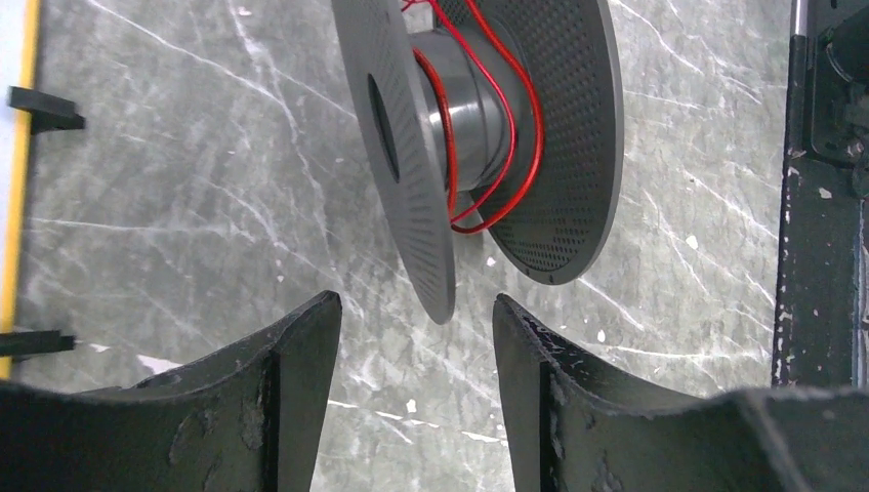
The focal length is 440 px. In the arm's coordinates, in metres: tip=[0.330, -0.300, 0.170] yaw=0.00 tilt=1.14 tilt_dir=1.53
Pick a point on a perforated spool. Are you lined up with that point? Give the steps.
Perforated spool: pixel (550, 235)
Where the gripper would land if lowered vertically: (402, 331)
Gap right in the image ≈ 0.066 m
Gap up in the image ≈ 0.039 m
Image right, in the arm's axes = (cos(yaw), sin(yaw)) = (cos(0.00), sin(0.00)) = (1.000, 0.000)
Image up, in the arm's axes = (-sin(yaw), cos(yaw)) = (0.000, 1.000)
Move = gap right × image right + gap up × image up = 0.066 × (1.000, 0.000) + 0.039 × (0.000, 1.000) = (0.066, 0.039) m
Goal = tip + move = (0.330, -0.300) + (0.066, 0.039) = (0.396, -0.261) m
Distance to move = √(0.066² + 0.039²) = 0.077 m
Lined up (within 0.02 m)? 0.077 ≥ 0.02, so no
